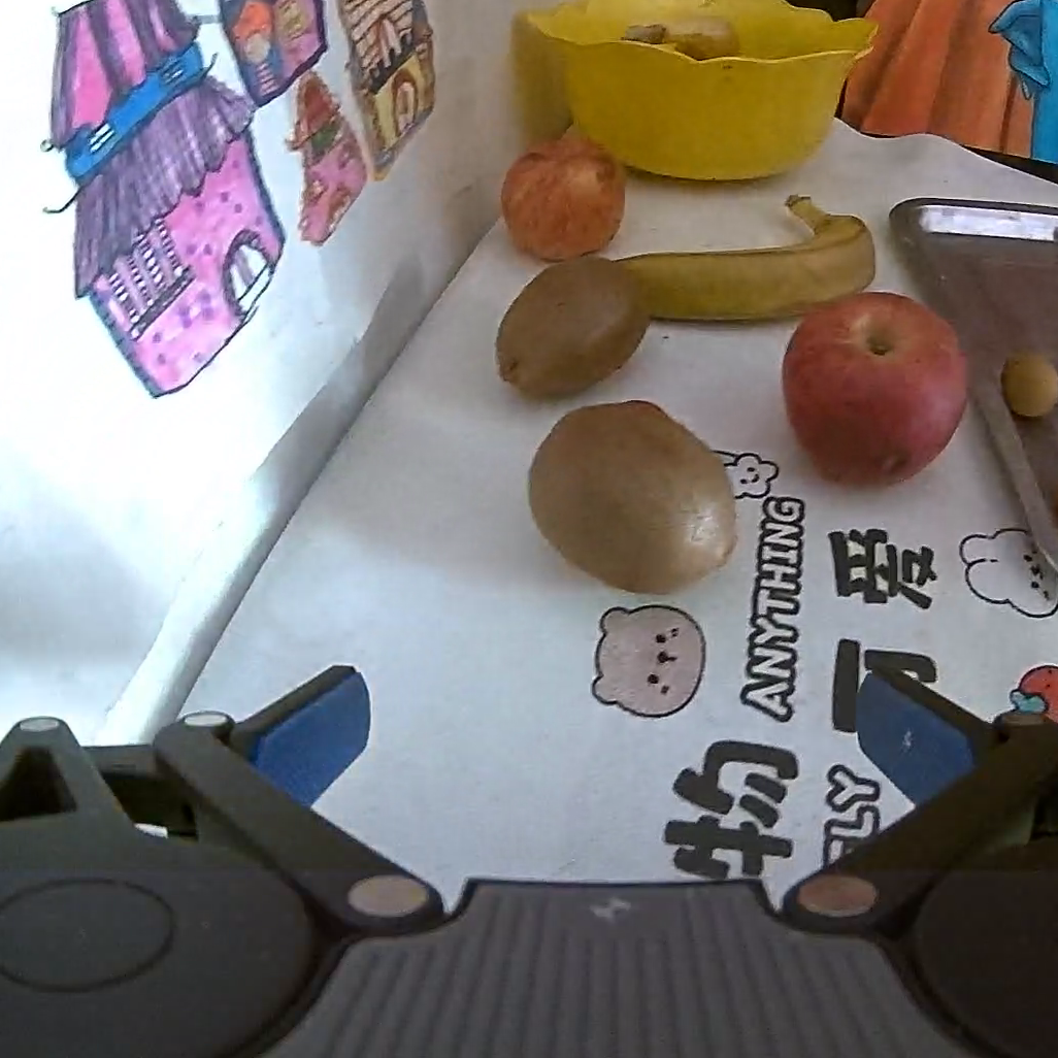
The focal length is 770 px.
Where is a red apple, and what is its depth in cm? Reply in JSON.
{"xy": [874, 400], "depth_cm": 23.0}
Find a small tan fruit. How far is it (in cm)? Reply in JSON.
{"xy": [1029, 385], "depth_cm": 28.1}
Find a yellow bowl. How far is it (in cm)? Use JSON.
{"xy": [702, 84], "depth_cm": 35.7}
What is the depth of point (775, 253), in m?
0.32
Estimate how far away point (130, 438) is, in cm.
16.9
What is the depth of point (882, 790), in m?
0.19
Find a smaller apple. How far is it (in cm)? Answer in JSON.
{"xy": [563, 197], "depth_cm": 34.1}
